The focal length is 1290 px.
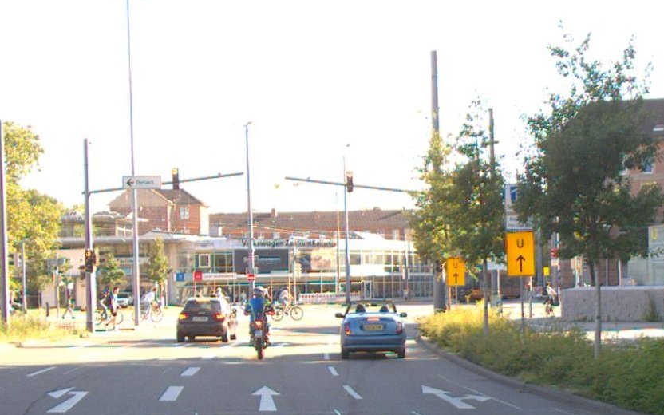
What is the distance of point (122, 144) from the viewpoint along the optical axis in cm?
5123

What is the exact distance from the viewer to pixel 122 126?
5113 centimetres

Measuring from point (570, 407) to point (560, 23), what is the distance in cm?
599

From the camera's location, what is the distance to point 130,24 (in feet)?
194

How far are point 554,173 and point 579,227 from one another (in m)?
1.94

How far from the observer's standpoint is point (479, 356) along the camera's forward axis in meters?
28.2

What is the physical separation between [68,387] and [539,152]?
9.12 m

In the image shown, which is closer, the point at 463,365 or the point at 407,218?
the point at 463,365

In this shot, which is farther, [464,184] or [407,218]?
[407,218]

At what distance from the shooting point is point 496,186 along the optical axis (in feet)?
104

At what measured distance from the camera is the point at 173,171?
51311 millimetres

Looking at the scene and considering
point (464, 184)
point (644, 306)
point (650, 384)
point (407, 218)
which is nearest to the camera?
point (650, 384)

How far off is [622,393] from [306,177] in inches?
1403

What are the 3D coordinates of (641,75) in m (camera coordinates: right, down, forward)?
(4.97, -2.02, 20.60)

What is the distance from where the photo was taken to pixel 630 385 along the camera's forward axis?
54.4ft

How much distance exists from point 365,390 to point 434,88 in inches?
1253

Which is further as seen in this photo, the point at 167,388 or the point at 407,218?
the point at 407,218

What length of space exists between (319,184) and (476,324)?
59.0 feet

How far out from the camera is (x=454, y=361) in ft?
98.8

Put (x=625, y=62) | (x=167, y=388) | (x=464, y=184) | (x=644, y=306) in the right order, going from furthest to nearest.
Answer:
(x=644, y=306)
(x=464, y=184)
(x=167, y=388)
(x=625, y=62)

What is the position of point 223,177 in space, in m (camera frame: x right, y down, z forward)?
(-4.29, -1.11, 51.71)

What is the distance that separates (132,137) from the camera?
5883cm

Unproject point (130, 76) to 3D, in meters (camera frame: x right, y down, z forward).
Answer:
(-8.99, -5.56, 58.97)
